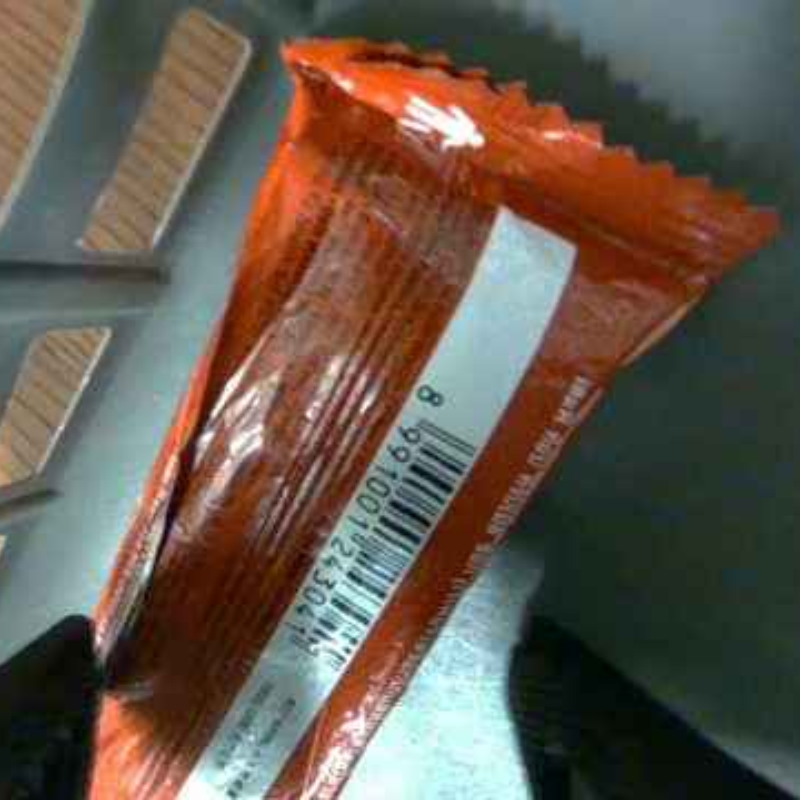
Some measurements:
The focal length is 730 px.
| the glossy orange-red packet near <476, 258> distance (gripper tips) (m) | 0.06 |
